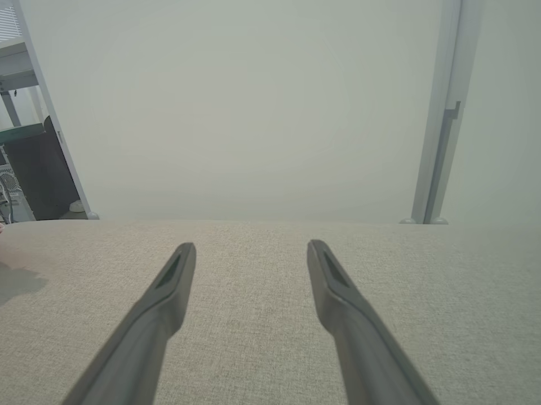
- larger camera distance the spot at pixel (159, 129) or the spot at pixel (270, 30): The spot at pixel (159, 129)
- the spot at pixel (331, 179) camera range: 718 millimetres
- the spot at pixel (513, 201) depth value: 665 millimetres
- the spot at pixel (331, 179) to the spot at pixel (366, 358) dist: 674 millimetres
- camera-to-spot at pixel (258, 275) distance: 296 millimetres
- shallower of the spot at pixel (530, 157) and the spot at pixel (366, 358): The spot at pixel (366, 358)
